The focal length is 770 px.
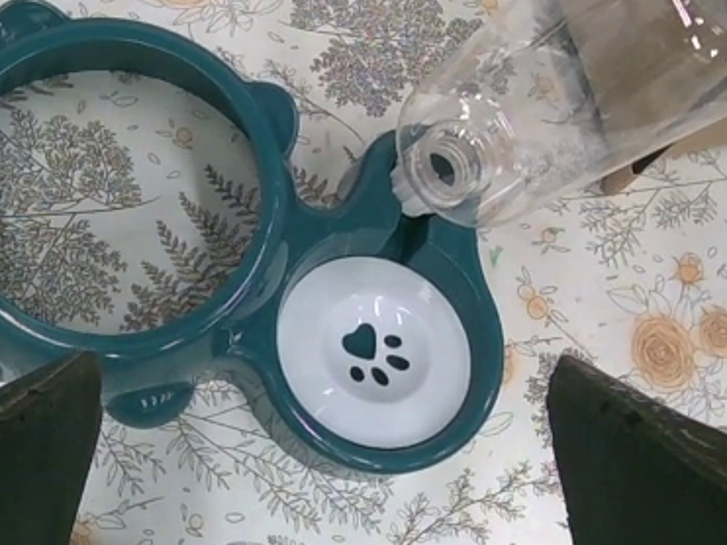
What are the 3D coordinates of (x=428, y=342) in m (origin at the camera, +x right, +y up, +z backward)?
(0.030, -0.032, -0.356)

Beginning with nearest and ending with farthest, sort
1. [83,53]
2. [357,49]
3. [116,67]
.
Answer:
1. [83,53]
2. [116,67]
3. [357,49]

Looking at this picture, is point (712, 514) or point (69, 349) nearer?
point (712, 514)

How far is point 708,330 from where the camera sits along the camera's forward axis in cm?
43.3

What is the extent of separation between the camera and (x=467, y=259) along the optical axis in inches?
13.99

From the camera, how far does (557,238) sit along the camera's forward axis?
419 millimetres

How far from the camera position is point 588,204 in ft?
1.417

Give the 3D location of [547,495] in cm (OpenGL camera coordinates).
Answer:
(8.9, -10.8, -37.4)

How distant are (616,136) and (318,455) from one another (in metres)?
0.168

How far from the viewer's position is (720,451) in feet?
0.322

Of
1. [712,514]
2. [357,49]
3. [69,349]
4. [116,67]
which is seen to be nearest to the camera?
[712,514]

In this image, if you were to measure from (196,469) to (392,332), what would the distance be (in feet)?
0.351

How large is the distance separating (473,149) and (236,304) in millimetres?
110

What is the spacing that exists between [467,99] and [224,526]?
203 mm

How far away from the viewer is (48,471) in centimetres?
11.9

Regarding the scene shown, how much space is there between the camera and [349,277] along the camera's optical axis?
0.356 metres

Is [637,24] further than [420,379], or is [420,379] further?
[420,379]

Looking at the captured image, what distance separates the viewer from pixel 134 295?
33.8cm

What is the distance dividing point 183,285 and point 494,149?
151 millimetres

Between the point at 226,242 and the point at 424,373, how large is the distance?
11.0 cm

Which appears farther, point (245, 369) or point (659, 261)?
point (659, 261)

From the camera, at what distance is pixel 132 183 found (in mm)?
352

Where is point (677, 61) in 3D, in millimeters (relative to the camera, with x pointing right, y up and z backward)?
(82, 55, -203)
